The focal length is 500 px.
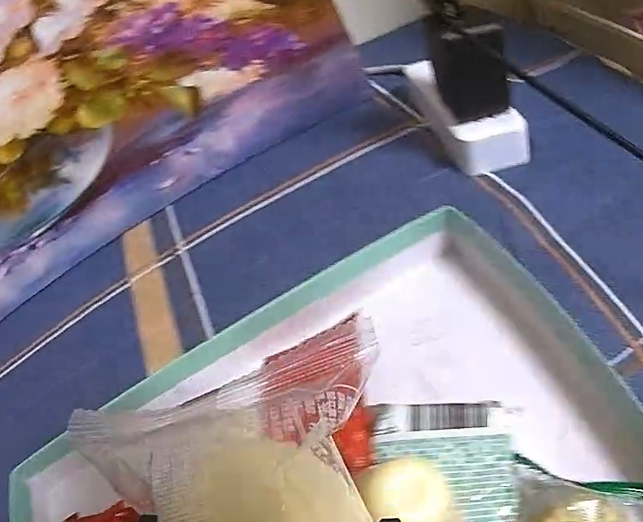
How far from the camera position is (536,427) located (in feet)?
0.641

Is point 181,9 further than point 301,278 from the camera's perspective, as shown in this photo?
Yes

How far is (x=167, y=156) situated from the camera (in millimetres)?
378

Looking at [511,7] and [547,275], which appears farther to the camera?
[511,7]

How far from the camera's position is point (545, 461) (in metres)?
0.184

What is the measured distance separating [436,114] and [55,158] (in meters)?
0.279

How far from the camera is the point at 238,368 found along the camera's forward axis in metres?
0.259

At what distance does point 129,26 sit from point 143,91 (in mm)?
54

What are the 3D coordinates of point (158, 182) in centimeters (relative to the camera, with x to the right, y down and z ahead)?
(-12.7, -6.7, 38.5)

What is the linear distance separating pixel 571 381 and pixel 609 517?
0.071 meters

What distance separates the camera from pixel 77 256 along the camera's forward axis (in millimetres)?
389

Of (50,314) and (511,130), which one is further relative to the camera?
(50,314)

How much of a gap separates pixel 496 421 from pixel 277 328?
0.123 m

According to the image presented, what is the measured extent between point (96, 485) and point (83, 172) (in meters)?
0.240

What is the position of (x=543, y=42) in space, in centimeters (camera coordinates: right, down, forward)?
(20.9, -21.8, 41.1)

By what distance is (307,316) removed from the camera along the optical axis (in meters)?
0.259

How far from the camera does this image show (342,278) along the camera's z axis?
0.257 m

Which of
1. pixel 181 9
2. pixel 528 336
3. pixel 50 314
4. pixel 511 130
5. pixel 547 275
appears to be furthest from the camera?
pixel 50 314

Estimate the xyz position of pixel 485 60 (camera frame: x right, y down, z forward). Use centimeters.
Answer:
(9.7, -12.3, 27.0)

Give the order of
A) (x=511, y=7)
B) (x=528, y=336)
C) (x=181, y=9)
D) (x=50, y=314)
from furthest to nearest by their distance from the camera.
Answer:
1. (x=511, y=7)
2. (x=50, y=314)
3. (x=181, y=9)
4. (x=528, y=336)

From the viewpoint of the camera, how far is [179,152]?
380 mm

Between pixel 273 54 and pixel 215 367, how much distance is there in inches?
9.71

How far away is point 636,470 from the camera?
16.4cm
